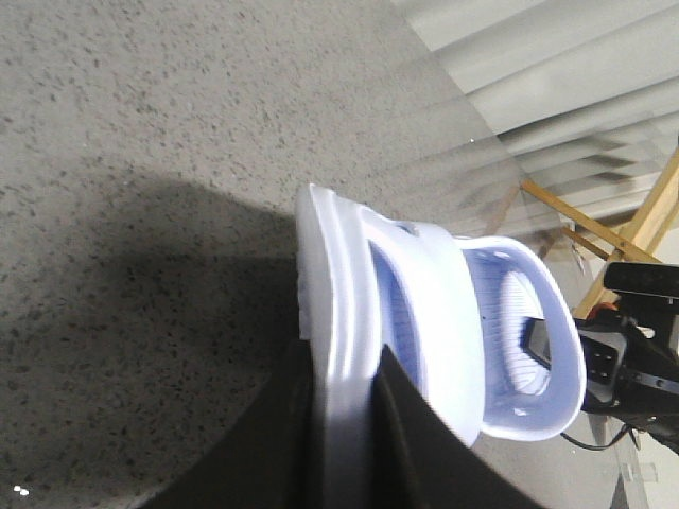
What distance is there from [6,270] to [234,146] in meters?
0.118

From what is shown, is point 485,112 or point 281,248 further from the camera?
point 485,112

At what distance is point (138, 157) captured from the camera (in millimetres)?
190

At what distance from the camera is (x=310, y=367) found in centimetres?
9.9

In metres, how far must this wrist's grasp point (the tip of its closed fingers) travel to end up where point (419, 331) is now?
0.034

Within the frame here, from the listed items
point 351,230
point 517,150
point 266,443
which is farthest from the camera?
point 517,150

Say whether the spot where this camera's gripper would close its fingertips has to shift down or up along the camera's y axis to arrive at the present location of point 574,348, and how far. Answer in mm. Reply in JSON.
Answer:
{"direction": "down", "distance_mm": 22}

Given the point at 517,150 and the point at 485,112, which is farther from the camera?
the point at 517,150

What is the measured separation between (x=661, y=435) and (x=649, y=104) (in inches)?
23.65

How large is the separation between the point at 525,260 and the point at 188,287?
0.538 feet

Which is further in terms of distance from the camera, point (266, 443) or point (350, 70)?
point (350, 70)

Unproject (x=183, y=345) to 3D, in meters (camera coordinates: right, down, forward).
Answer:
(-0.056, 0.040, 0.187)

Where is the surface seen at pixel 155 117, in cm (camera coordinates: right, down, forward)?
(-7.1, -4.5, 20.1)

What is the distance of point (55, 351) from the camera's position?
14.8 cm

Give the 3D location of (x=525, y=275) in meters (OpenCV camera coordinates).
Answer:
(0.096, 0.022, 0.273)

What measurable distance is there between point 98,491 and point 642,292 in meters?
0.374

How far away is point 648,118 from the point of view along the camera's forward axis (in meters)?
0.855

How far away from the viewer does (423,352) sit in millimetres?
143

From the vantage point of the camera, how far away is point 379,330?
4.14 inches

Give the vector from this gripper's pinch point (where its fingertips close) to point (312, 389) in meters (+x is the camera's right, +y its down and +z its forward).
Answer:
(-0.005, -0.005, -0.022)

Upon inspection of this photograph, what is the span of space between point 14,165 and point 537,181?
106.5cm

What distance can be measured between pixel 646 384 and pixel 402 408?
32.0cm

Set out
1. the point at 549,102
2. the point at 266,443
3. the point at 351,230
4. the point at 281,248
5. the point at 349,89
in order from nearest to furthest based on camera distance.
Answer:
1. the point at 266,443
2. the point at 351,230
3. the point at 281,248
4. the point at 349,89
5. the point at 549,102

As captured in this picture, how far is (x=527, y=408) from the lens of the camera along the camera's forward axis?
0.822ft

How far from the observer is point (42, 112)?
0.161 metres

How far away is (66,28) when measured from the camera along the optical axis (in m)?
0.176

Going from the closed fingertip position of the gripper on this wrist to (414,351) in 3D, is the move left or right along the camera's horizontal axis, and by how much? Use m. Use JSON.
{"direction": "right", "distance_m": 0.021}
